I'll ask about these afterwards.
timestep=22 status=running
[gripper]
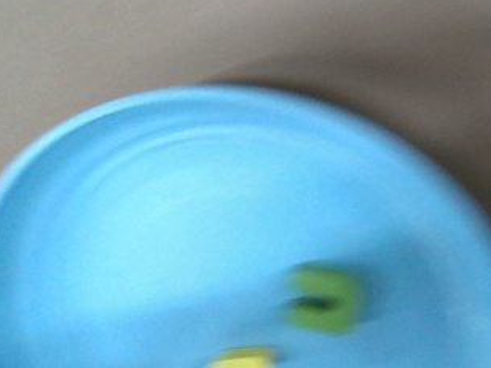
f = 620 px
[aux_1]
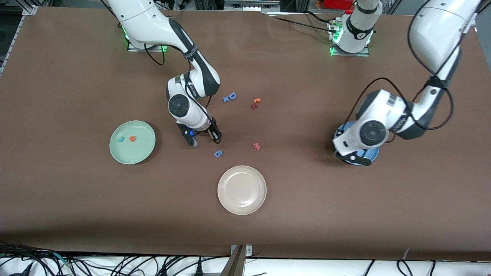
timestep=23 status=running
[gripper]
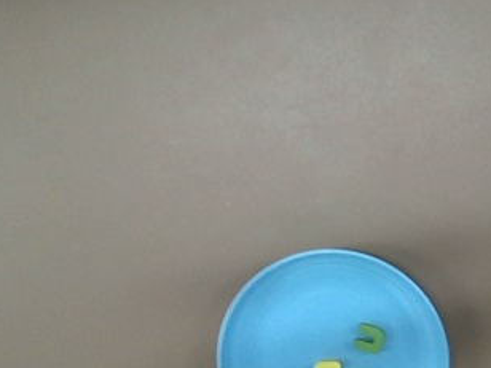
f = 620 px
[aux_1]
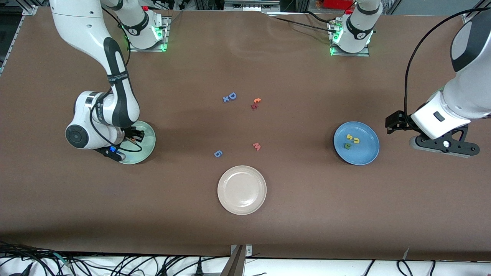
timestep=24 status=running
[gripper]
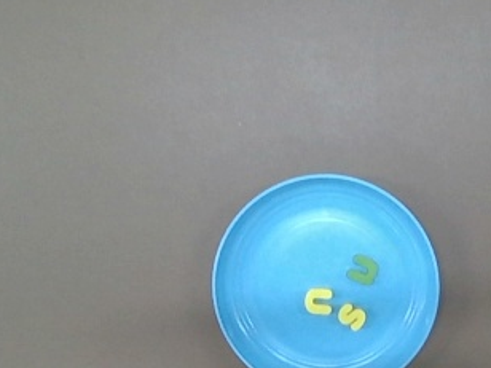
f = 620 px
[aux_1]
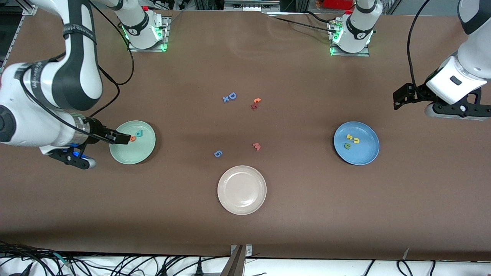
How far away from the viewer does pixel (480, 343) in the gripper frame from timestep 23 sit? The depth is 508 millimetres.
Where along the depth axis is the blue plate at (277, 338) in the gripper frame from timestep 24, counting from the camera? The blue plate at (277, 338) in the gripper frame from timestep 24 sits about 550 millimetres away.
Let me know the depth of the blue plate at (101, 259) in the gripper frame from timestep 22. The camera is 232 millimetres from the blue plate at (101, 259) in the gripper frame from timestep 22.
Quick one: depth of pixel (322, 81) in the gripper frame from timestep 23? That's 523 millimetres.
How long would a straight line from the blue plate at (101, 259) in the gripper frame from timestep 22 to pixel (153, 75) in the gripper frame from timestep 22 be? 70 millimetres
